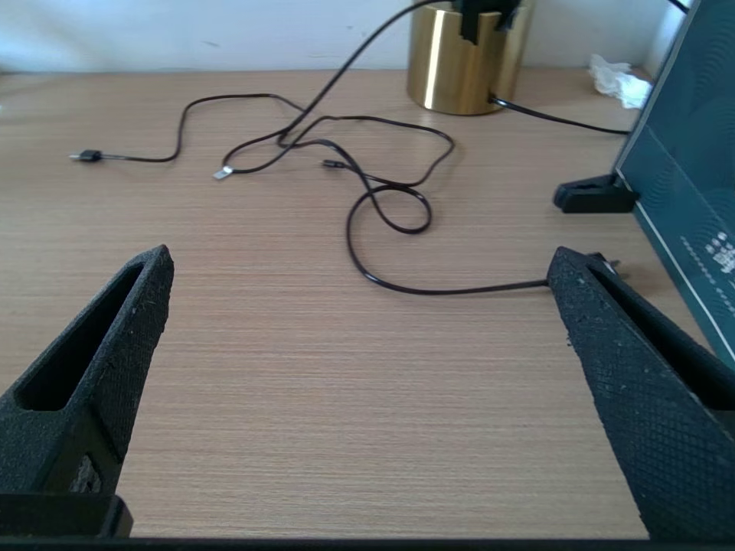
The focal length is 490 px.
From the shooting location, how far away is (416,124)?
1.697 ft

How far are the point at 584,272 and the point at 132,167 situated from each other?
45.1 cm

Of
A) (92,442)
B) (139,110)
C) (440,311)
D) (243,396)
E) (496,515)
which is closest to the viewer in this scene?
(92,442)

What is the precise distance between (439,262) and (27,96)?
518 mm

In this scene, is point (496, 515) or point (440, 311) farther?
point (440, 311)

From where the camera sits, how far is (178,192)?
1.417ft

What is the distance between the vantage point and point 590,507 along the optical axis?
266 mm

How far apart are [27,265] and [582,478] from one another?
411 millimetres

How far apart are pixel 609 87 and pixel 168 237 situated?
0.483 metres

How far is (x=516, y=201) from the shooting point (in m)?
0.437

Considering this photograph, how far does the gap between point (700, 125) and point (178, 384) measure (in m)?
0.389

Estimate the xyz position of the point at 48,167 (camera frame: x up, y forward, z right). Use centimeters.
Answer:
(10.6, 45.1, -31.0)

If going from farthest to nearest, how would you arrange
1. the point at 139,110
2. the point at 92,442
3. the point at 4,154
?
the point at 139,110 → the point at 4,154 → the point at 92,442

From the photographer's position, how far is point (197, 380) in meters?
0.303

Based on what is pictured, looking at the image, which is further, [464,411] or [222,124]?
[222,124]

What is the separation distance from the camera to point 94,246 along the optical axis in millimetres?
382

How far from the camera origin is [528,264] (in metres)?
0.387

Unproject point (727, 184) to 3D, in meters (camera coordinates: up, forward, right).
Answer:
(0.058, 0.334, 0.228)

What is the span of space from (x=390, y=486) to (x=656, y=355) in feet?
0.681

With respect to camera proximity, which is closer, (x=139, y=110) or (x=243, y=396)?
(x=243, y=396)

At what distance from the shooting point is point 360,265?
1.228 feet

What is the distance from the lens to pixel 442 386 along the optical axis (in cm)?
31.1

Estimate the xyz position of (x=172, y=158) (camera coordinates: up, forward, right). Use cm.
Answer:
(11.5, 46.5, -19.0)
